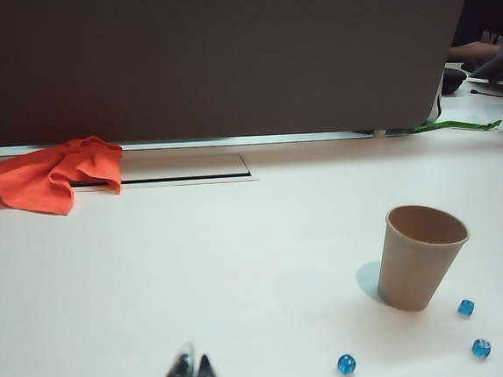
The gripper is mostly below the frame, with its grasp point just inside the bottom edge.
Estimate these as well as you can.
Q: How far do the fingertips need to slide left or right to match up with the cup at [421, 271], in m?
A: 0.187m right
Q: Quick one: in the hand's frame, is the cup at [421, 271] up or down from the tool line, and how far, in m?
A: 0.154m down
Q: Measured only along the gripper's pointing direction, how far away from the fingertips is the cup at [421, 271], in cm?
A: around 24.1cm
